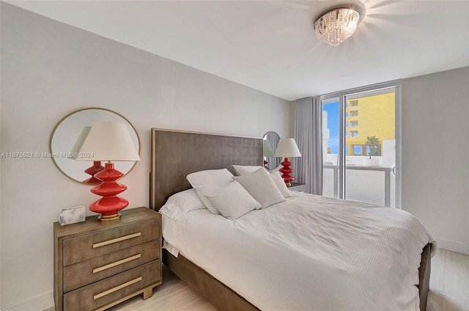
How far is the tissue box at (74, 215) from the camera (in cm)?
163.0
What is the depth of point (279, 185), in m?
2.674
